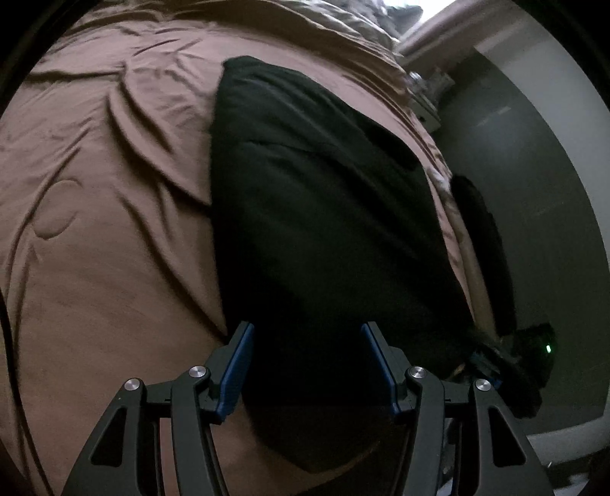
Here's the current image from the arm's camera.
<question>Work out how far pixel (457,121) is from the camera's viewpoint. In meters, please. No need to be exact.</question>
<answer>1.18 m.</answer>
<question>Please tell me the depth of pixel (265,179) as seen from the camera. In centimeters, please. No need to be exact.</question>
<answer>15 cm.</answer>
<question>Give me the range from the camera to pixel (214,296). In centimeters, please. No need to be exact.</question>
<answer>15 cm.</answer>
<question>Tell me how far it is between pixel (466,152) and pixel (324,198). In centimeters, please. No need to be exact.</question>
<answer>162 cm.</answer>
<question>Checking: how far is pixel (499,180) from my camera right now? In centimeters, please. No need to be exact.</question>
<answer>101 cm.</answer>
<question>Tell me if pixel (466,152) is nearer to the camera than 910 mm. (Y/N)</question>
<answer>N.</answer>
